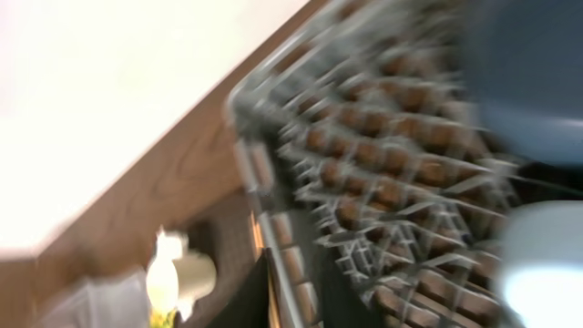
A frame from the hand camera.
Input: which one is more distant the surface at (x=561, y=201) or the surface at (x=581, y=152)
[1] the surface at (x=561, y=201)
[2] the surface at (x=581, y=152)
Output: [1]
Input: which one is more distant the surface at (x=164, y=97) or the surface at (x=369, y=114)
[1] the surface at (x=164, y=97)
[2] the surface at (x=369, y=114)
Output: [1]
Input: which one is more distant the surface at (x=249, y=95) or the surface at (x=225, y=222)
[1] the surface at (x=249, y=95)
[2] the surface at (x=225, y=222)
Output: [2]
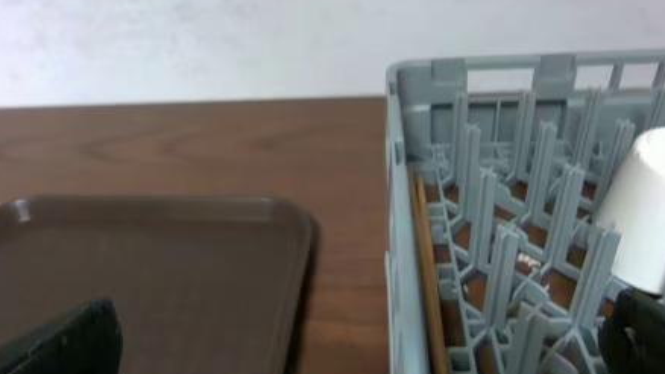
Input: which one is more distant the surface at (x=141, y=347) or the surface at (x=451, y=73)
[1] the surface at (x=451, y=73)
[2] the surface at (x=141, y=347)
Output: [1]
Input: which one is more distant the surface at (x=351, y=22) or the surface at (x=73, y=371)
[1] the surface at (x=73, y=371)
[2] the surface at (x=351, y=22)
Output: [2]
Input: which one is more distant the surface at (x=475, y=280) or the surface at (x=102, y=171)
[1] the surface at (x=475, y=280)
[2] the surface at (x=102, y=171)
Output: [2]
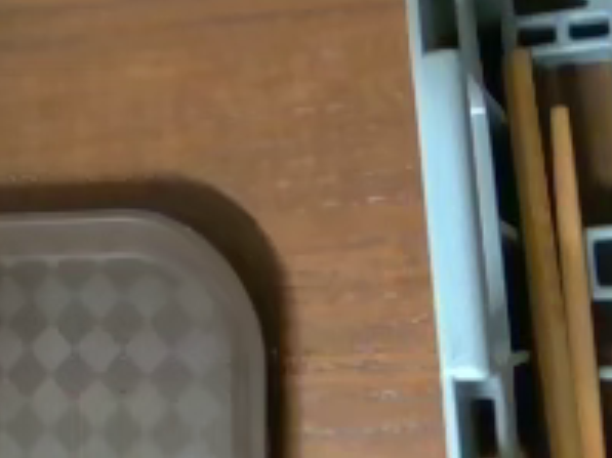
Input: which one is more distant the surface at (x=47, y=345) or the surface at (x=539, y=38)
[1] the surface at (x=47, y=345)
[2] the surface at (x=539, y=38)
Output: [1]
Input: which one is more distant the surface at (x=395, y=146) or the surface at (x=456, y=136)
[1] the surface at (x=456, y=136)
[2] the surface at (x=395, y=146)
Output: [2]
